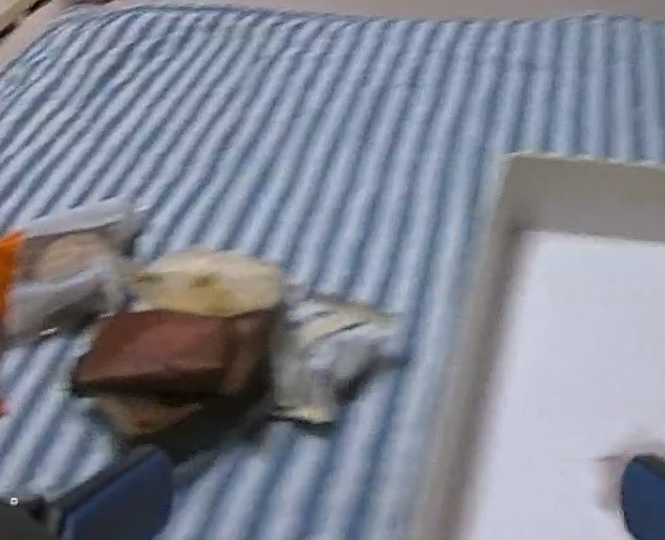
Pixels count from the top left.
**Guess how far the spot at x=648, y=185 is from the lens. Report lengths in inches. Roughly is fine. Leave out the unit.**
13

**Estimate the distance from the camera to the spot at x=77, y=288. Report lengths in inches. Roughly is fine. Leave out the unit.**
14

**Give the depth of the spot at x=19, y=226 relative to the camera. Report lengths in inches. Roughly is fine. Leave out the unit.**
18

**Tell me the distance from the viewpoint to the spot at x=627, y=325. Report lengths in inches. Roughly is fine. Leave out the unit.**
13

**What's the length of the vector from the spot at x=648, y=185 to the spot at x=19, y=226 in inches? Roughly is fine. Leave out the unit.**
16

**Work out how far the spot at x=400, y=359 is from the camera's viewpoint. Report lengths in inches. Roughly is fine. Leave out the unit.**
13

